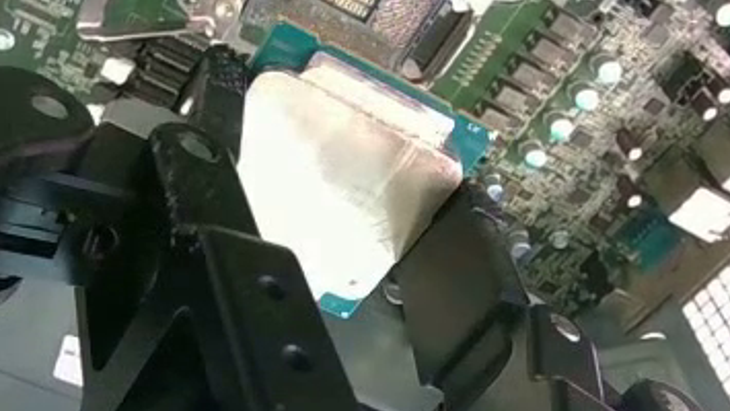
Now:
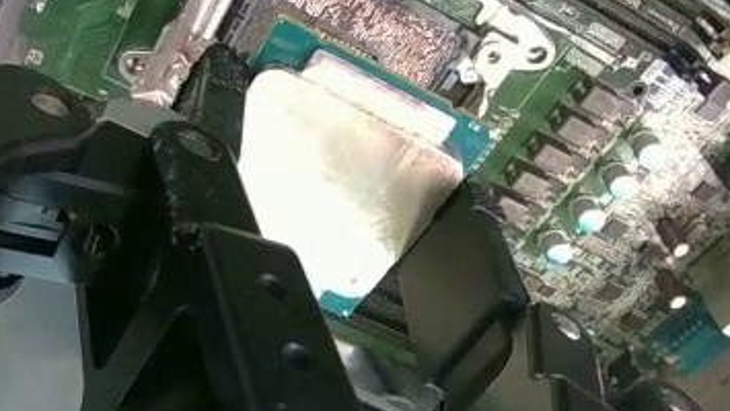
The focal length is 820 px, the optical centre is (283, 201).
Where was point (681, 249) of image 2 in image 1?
[635, 153]
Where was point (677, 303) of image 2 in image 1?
[634, 201]
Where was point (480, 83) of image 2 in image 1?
[468, 11]
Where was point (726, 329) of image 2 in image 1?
[674, 219]
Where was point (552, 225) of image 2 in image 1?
[529, 135]
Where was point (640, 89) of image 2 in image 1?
[599, 17]
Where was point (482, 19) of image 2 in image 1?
out of view
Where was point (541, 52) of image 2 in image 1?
out of view
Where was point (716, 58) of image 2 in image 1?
out of view
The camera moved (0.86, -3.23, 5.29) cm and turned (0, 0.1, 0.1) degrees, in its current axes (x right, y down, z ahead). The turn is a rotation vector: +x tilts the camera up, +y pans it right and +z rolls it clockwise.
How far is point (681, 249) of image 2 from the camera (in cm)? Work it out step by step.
In image 1: (635, 153)
Lens distortion: small
With the camera's turn undone = (635, 153) rotated by (0, -0.1, -0.1) degrees = (633, 152)
Shift in y = 152 - 249 = -97 px
Pixels from centre = 152 - 201 = -49 px
Depth = (focal length * move down - pixels from centre * move ahead) / shift = (820 * (-3.23) - (-49) * 5.29) / (-97) = (-2648.6 - (-259.21)) / (-97) = -2389.39 / (-97) = 24.6 cm
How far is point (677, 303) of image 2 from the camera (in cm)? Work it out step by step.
In image 1: (634, 201)
Lens distortion: small
With the camera's turn undone = (634, 201) rotated by (0, -0.1, -0.1) degrees = (632, 200)
Shift in y = 200 - 303 = -103 px
Pixels from centre = 200 - 201 = -1 px
Depth = (focal length * move down - pixels from centre * move ahead) / shift = (820 * (-3.23) - (-1) * 5.29) / (-103) = (-2648.6 - (-5.29)) / (-103) = -2643.31 / (-103) = 25.7 cm
